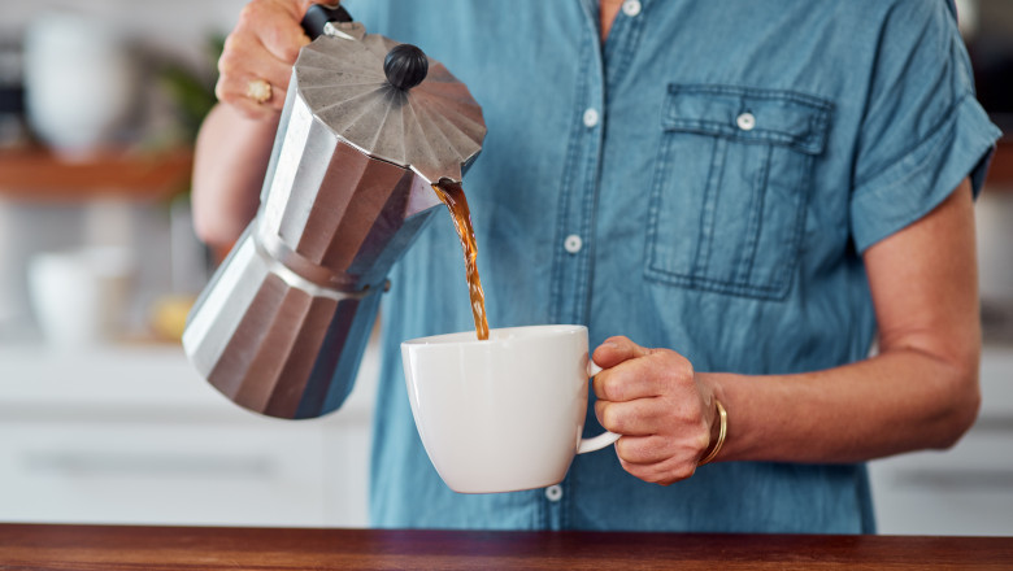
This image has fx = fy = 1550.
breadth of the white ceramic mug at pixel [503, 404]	107 mm.
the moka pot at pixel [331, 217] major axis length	210 mm.
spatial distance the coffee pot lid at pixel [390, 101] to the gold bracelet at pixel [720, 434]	261 mm.
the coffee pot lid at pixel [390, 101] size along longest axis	103 mm.
